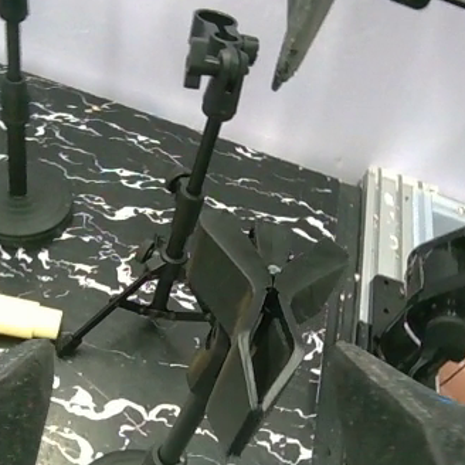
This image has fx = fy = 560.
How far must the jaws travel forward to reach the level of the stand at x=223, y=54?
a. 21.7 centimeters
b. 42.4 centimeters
a
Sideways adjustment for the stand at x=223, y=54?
1.5 centimeters to the right
